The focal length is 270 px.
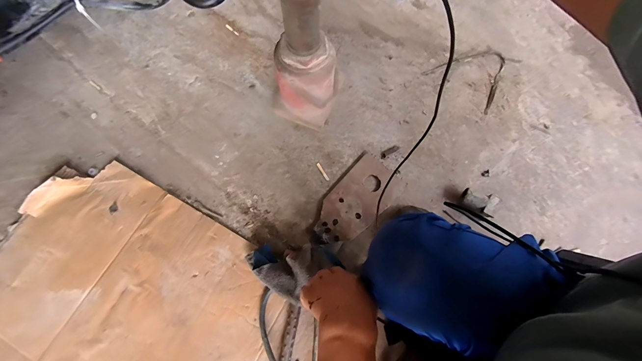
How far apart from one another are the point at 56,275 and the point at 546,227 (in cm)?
119.8

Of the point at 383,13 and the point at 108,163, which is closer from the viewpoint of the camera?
the point at 108,163

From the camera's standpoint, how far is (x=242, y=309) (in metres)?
0.631

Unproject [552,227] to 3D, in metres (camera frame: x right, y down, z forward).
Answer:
(0.596, 0.120, 0.700)

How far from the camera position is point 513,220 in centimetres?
70.5

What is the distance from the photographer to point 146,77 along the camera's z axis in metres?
0.793

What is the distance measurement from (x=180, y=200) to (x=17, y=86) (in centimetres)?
60.0

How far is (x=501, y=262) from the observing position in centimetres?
34.2

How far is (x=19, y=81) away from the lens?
2.564 feet

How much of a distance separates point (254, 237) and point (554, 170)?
2.715ft

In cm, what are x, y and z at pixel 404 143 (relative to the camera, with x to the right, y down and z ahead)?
(23.3, -10.2, 76.2)

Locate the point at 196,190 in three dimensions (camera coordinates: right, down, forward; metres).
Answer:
(-0.328, 0.025, 0.716)

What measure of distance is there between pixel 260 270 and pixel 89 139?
603mm

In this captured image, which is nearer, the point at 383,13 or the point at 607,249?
the point at 607,249

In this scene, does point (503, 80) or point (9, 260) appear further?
point (503, 80)

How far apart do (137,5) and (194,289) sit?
22.30 inches

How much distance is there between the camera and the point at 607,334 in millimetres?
198

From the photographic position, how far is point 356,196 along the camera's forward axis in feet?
2.308

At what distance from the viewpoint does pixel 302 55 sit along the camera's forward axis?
54.9cm

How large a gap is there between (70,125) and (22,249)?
0.333 meters

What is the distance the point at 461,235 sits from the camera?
0.333 metres
